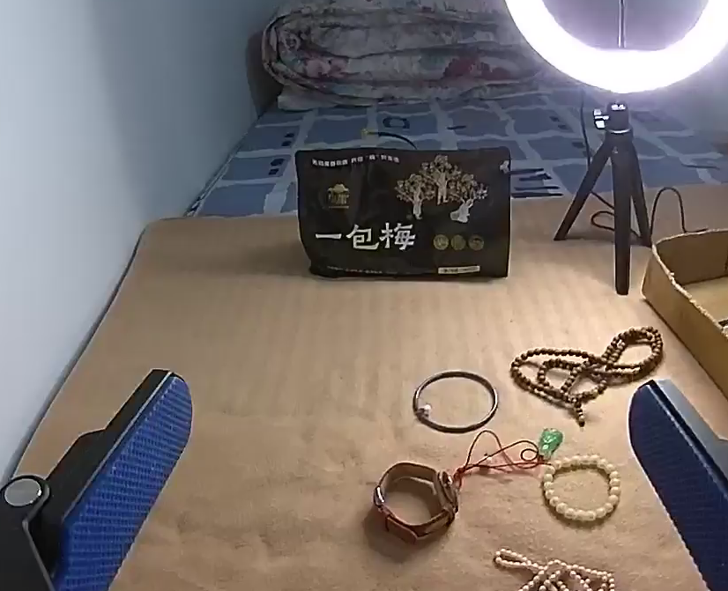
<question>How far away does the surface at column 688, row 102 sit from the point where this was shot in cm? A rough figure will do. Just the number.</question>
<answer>165</answer>
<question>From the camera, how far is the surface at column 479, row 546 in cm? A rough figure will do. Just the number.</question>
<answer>34</answer>
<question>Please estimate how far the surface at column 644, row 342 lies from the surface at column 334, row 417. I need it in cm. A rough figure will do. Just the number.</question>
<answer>30</answer>
